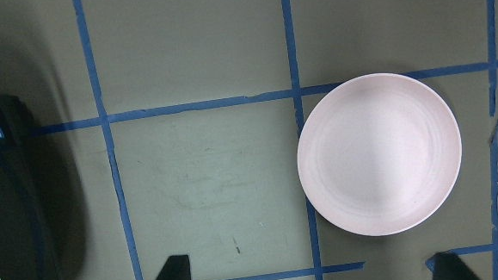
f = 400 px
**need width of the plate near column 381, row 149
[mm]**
The width of the plate near column 381, row 149 is 197 millimeters.

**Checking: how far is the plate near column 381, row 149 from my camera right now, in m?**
From the lens, the plate near column 381, row 149 is about 0.506 meters away.

